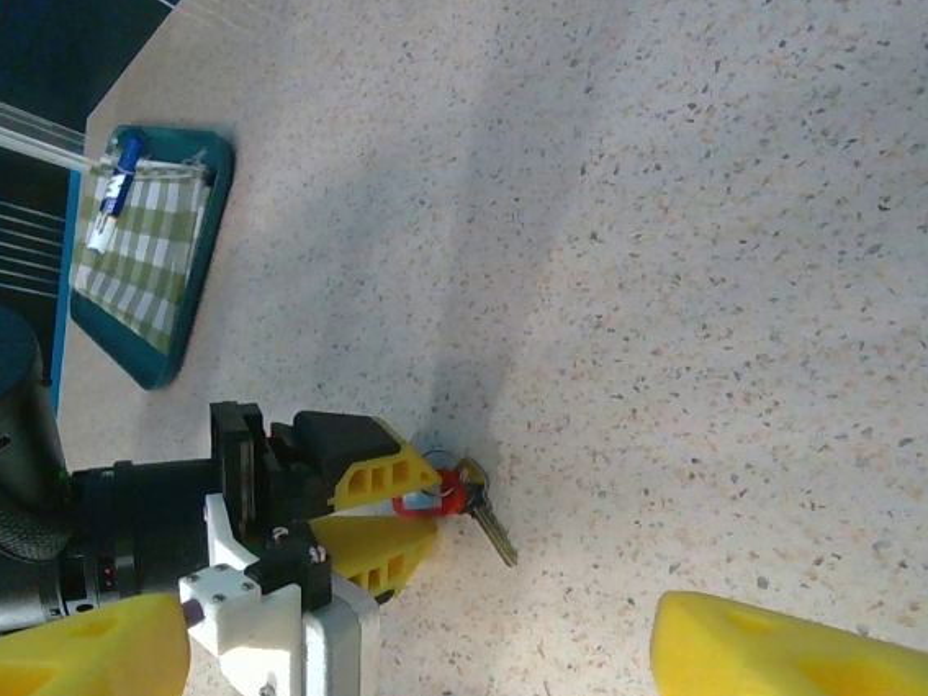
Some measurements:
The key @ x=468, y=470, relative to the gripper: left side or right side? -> Pretty sure it's right.
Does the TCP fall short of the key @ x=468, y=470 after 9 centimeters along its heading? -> yes
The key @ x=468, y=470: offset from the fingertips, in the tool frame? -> Go 2.6 centimeters to the right, 9.3 centimeters down and 18.0 centimeters forward.
